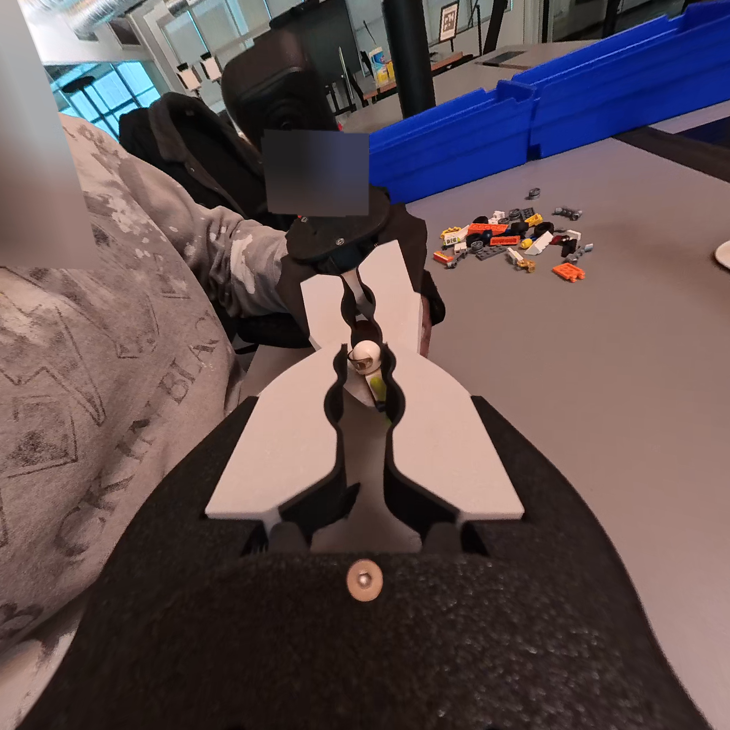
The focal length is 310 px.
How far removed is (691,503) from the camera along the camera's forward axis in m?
0.16

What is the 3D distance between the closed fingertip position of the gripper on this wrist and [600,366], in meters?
0.20

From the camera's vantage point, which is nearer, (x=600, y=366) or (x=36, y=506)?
(x=36, y=506)

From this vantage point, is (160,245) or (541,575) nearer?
(541,575)

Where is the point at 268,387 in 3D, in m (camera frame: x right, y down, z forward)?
(-0.031, 0.007, 0.098)

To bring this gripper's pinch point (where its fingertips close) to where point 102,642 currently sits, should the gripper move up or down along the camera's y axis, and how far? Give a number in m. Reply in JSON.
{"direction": "down", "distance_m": 0.050}

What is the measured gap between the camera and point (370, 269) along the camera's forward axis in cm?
17.4

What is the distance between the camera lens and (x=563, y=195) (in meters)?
0.42

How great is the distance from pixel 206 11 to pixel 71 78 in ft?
7.30

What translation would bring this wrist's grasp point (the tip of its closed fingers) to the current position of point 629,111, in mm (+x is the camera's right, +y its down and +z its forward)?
(409, -383, 329)

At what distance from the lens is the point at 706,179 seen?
343 millimetres

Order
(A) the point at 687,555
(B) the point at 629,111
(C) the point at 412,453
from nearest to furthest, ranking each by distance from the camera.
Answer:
(C) the point at 412,453
(A) the point at 687,555
(B) the point at 629,111

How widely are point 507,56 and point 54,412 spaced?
1.61 meters

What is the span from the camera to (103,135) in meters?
0.30

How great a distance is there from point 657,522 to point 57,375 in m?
0.37

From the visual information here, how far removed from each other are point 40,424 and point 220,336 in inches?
6.67

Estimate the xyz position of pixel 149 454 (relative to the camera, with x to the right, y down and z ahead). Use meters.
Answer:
(-0.176, 0.073, 0.250)

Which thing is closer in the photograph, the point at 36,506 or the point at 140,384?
the point at 36,506

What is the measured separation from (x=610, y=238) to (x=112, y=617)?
44.6cm

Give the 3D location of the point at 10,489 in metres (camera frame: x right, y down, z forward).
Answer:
(-0.201, 0.071, 0.174)

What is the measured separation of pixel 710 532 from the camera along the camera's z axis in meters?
0.15

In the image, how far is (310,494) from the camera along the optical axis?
67 millimetres

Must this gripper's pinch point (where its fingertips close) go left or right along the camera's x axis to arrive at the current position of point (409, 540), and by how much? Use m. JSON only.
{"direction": "right", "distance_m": 0.028}

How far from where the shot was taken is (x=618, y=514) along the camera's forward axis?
16.6 cm

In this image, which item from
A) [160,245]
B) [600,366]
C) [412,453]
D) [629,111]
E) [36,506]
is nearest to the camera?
[412,453]

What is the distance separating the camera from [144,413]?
0.837 feet

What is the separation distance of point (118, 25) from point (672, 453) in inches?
316.10
